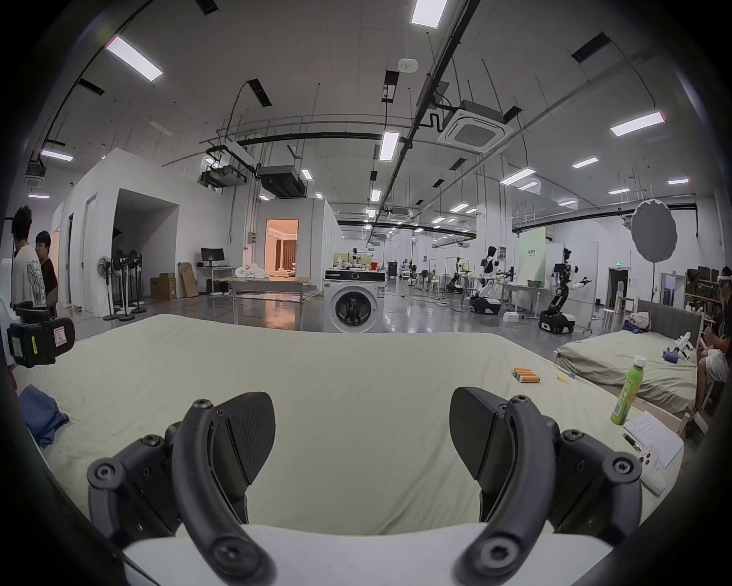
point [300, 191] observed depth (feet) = 20.4
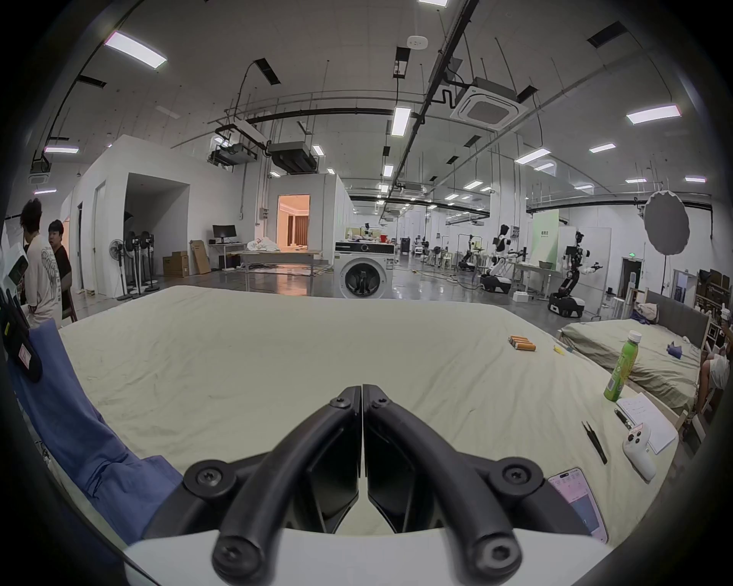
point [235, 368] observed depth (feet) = 1.4
